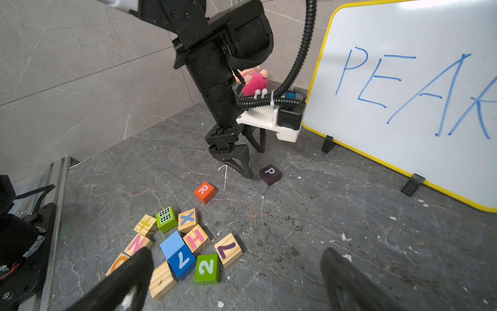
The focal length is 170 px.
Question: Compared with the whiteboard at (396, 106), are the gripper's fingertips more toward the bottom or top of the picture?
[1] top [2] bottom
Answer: [2]

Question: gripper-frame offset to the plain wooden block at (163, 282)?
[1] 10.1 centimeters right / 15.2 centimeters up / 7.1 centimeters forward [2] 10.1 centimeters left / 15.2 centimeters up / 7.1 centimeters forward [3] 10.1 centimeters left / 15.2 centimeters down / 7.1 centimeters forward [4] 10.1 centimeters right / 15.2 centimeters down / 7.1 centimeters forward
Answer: [3]

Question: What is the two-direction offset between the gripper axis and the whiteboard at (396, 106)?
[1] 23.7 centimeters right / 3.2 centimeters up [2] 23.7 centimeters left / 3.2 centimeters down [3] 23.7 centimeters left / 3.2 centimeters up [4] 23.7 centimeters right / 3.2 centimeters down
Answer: [1]

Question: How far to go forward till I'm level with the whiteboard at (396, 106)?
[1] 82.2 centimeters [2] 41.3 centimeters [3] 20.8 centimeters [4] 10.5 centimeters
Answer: [3]

